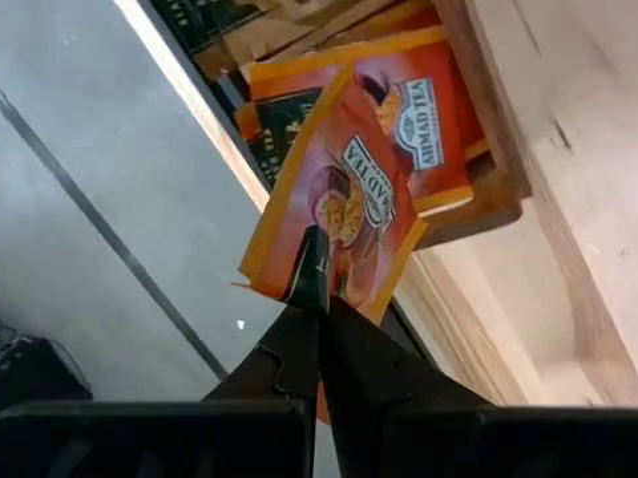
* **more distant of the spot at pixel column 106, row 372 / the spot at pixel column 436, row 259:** the spot at pixel column 106, row 372
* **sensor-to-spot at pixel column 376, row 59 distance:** 15.1 centimeters
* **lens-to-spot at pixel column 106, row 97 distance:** 123.8 centimeters
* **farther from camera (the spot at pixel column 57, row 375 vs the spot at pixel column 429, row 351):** the spot at pixel column 57, row 375
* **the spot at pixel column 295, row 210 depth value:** 9.7 centimeters
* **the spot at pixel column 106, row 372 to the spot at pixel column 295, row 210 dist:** 217.8 centimeters
